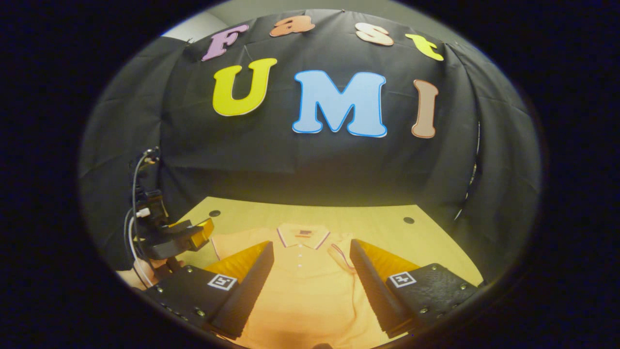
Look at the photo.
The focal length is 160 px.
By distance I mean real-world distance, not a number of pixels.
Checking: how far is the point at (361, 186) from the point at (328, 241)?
30.5 centimeters
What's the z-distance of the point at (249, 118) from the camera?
54.4 centimeters
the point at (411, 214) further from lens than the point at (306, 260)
yep
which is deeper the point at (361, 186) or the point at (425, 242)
the point at (361, 186)
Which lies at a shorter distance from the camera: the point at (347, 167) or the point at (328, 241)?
the point at (328, 241)
